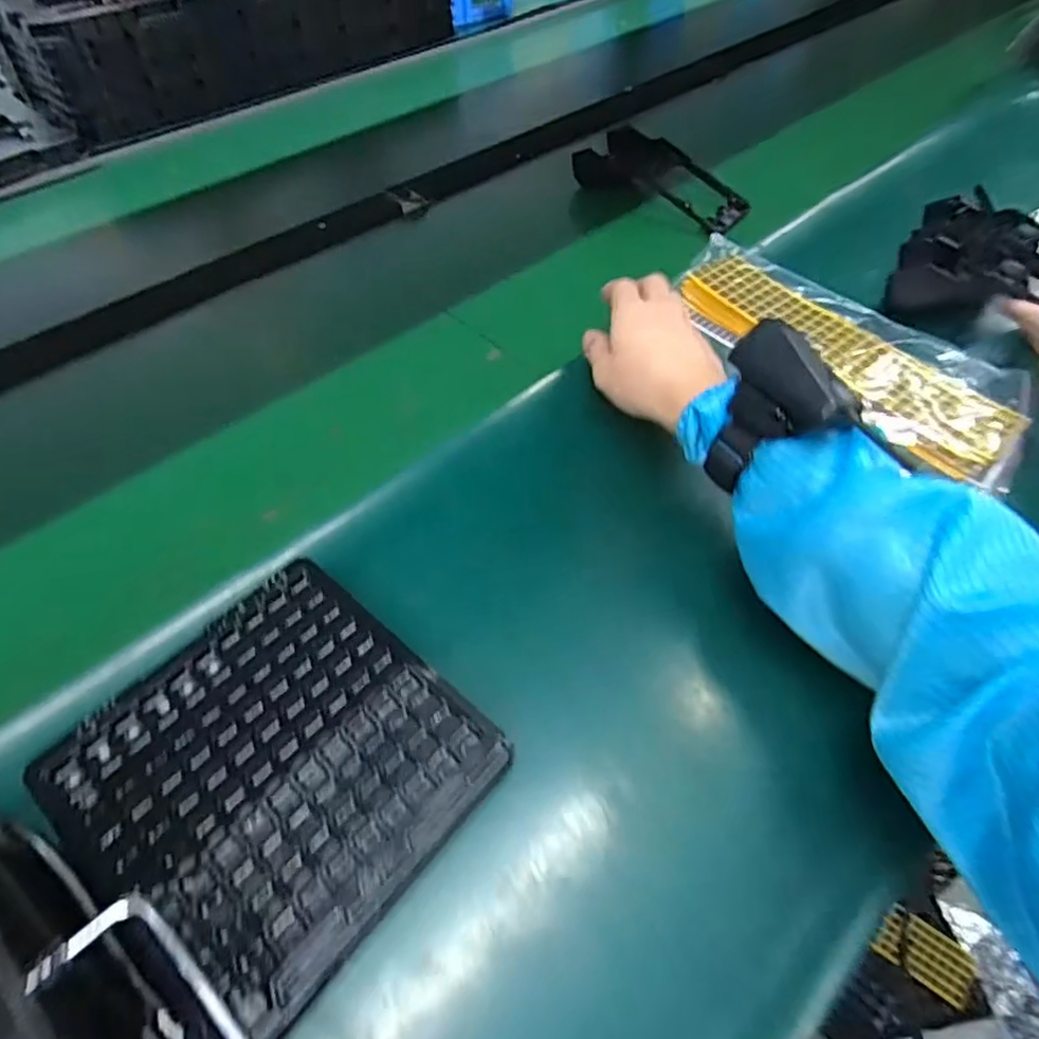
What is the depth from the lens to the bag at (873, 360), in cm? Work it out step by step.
Edges: (679, 288), (1024, 443)
Real span across the line of sight ≈ 29.8 cm
Span in pixels = √((1024 - 679)² + (443 - 288)²) = 378 px
Focal length ≈ 660 px
Depth = focal length · real span / span in pixels = 660 · 29.8 / 378 = 52.0 cm
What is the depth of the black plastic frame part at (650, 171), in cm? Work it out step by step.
Edges: (575, 151), (748, 214)
Real span across the line of sight ≈ 19.0 cm
Span in pixels = √((748 - 575)² + (214 - 151)²) = 184 px
Depth = focal length · real span / span in pixels = 660 · 19.0 / 184 = 68.2 cm
